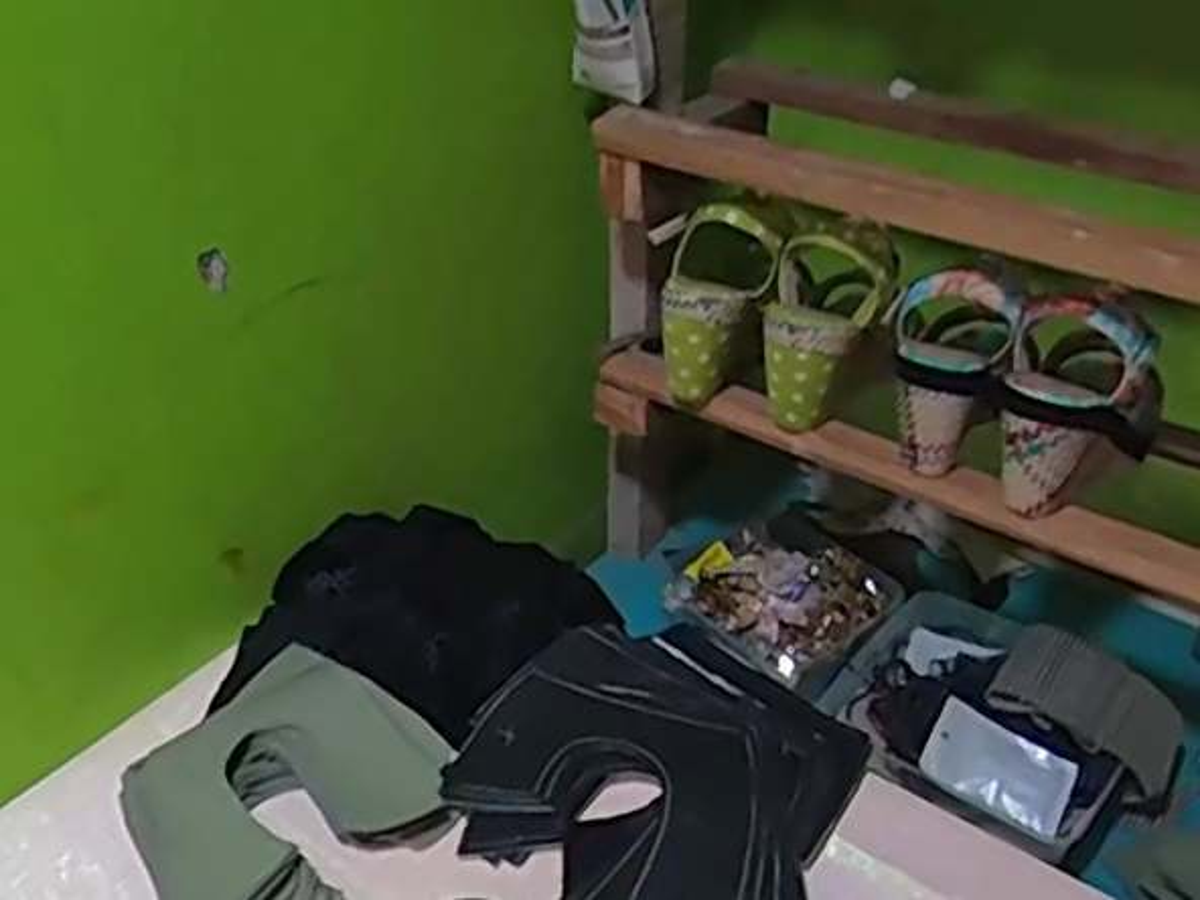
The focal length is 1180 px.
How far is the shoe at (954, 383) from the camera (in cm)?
77.3
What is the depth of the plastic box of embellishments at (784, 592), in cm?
98.4
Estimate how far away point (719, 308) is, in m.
0.824
